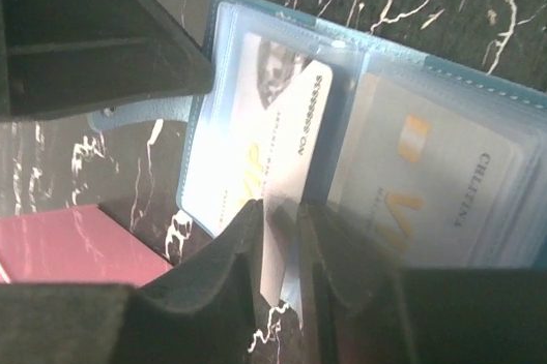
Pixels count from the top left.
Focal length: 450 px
From the end effector fingertips to the card at pixel (x=427, y=169) it is 5.8 cm.
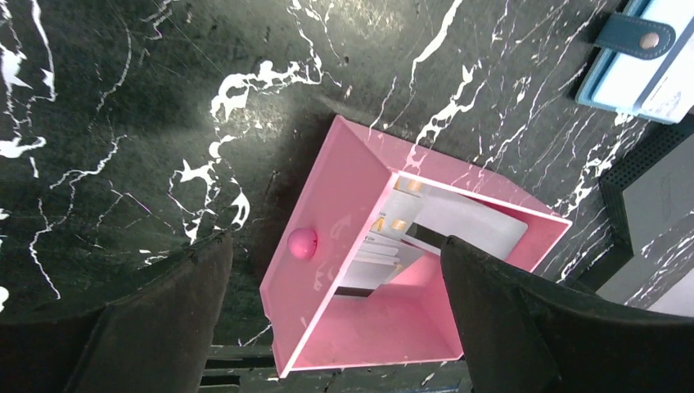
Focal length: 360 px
From the end effector fingertips to the card holder at pixel (x=637, y=85) it is 30.1 cm.
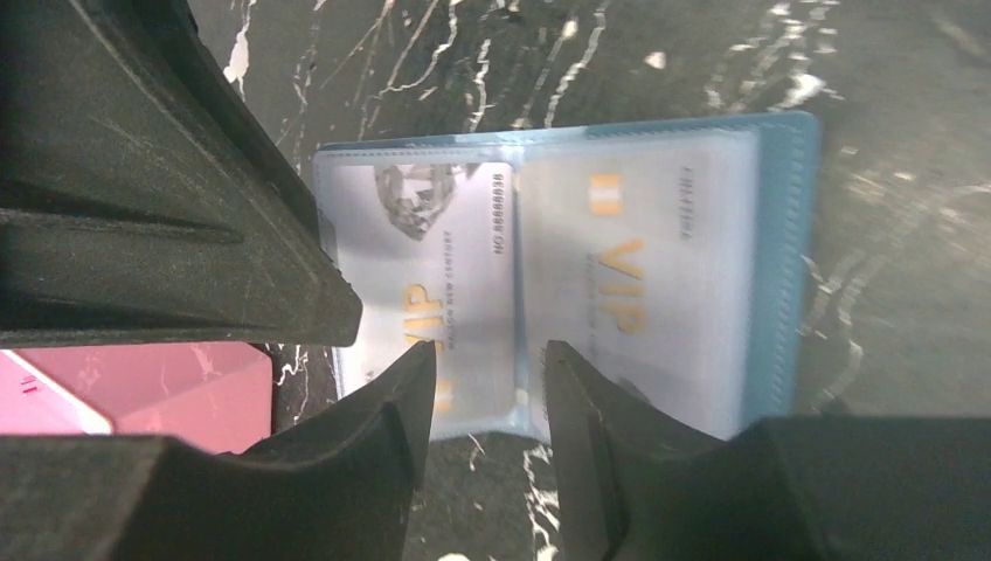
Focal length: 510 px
From the end effector fingertips to the card holder at pixel (x=603, y=236) it is 5.0 cm.
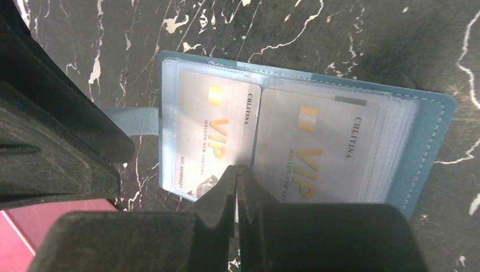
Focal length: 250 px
From the end effector fingertips to the credit card at pixel (x=312, y=148) it is 5.5 cm.
